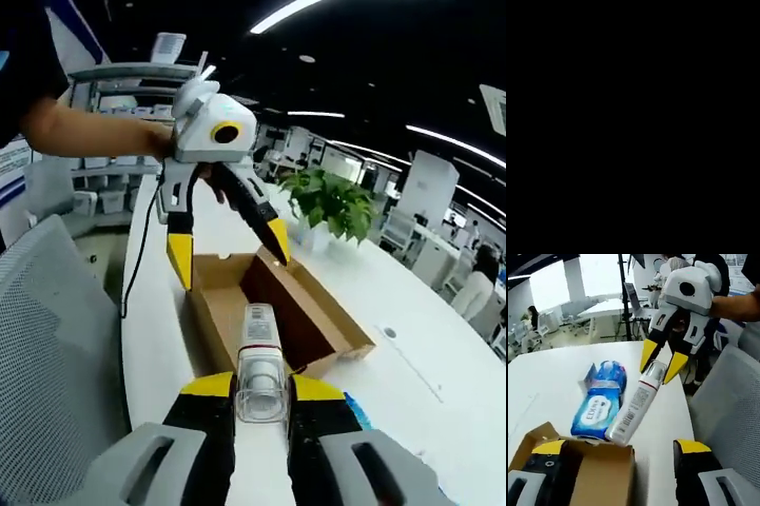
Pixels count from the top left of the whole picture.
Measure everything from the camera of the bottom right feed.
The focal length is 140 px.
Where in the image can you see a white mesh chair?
(757, 421)

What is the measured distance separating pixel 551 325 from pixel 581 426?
4811 mm

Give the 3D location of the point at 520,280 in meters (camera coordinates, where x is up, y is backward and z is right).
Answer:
(4.183, -3.239, -4.564)

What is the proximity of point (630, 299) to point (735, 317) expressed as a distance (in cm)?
74.6

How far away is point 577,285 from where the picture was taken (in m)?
3.892

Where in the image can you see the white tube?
(634, 404)

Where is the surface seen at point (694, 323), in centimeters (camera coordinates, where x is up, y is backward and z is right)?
(8.4, -19.0, 9.3)

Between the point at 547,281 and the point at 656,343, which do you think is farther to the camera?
the point at 547,281

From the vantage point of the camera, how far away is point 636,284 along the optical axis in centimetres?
366.7

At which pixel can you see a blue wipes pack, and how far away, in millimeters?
[600,401], 396 millimeters

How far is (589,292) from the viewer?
13.380 ft

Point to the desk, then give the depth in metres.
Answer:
(517, 401), 0.451 metres

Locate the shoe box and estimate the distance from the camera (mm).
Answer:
(597,488), 228 mm

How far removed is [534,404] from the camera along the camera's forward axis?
17.22 inches

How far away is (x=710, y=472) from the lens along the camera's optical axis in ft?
0.188

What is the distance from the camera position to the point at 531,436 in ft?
0.927

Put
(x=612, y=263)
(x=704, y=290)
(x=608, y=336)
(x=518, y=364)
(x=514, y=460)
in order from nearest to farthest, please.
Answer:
(x=704, y=290), (x=514, y=460), (x=518, y=364), (x=608, y=336), (x=612, y=263)

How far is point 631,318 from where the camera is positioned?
873 mm

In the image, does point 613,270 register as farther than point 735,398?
Yes

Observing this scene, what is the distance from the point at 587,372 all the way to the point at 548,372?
304mm

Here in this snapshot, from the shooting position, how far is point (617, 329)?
293.6 centimetres

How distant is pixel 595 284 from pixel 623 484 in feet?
17.247
